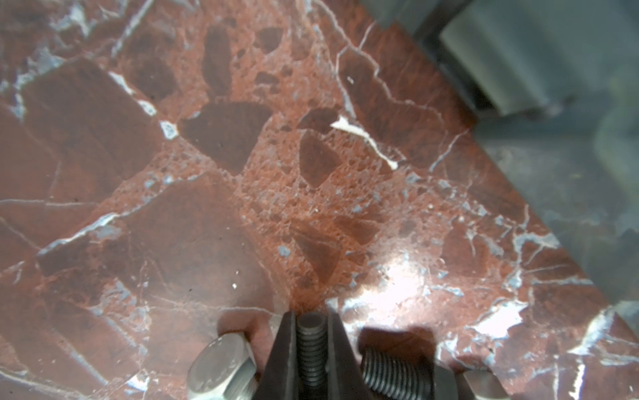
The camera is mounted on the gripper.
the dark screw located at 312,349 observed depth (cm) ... 7.4
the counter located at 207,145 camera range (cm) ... 8.1
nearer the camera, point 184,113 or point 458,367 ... point 184,113
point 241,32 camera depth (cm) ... 7.1
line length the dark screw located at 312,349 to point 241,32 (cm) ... 9.8
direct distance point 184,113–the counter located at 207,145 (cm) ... 1.2
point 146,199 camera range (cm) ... 8.7
